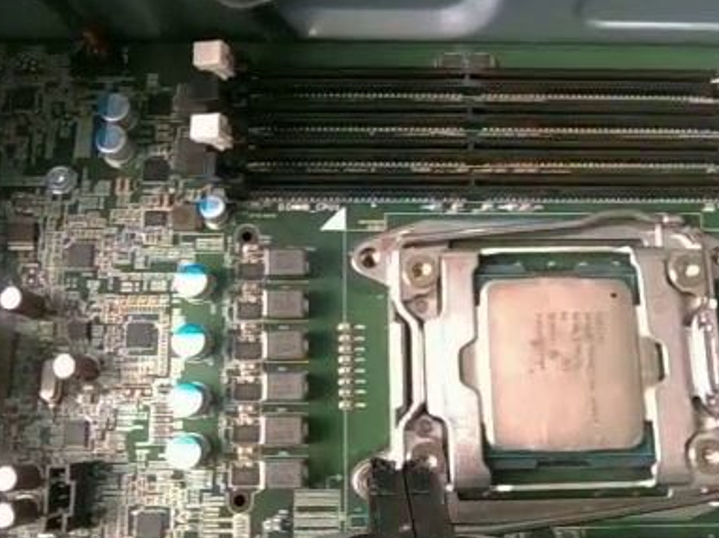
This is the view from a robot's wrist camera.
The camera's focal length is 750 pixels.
Prompt: Which side edge of the frame is the cpu closest to: left or right?
Response: right

Prompt: Measuring sideways from the cpu, which edge of the frame, right or left, could a ruler reach only in the longest distance?
Response: left

